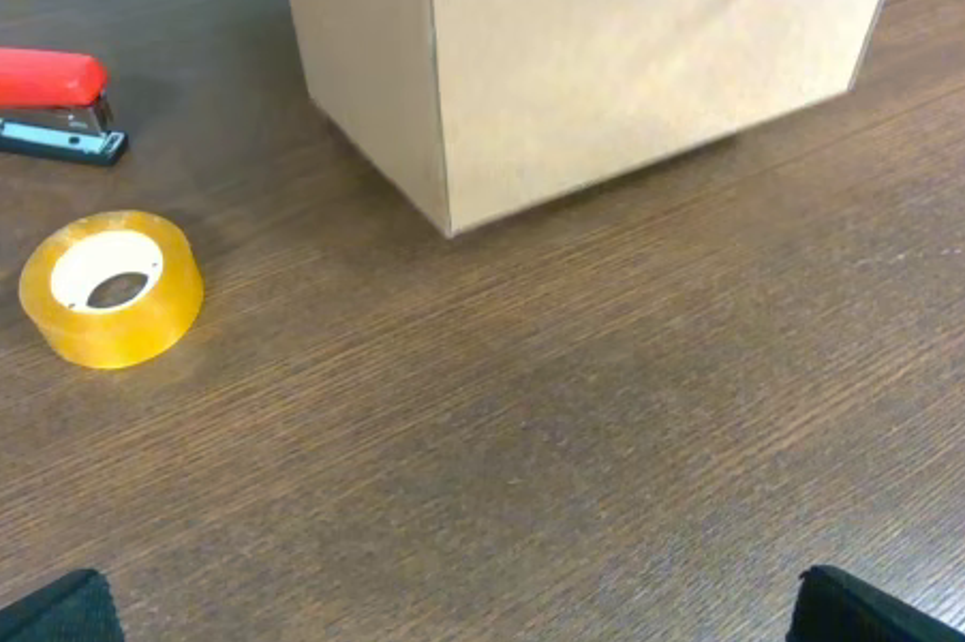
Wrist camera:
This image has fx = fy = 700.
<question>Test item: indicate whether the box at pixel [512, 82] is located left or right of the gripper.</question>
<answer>right</answer>
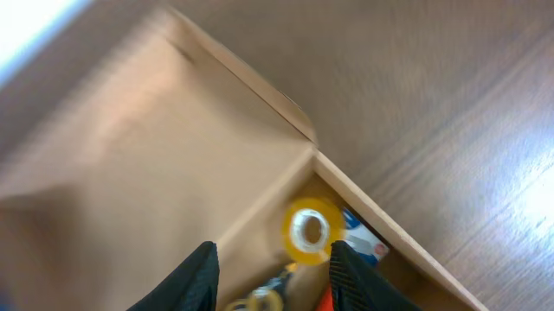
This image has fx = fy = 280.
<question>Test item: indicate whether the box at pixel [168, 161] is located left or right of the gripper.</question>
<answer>left</answer>
